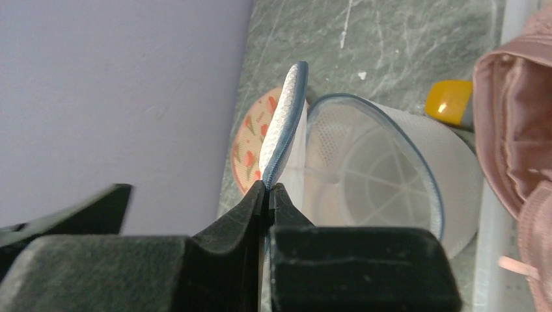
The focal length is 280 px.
camera range to pixel (368,27) ... 39.5 cm
pixel (114,34) depth value ... 49.7 cm
deeper of pixel (41,191) and pixel (523,214) ... Pixel (41,191)
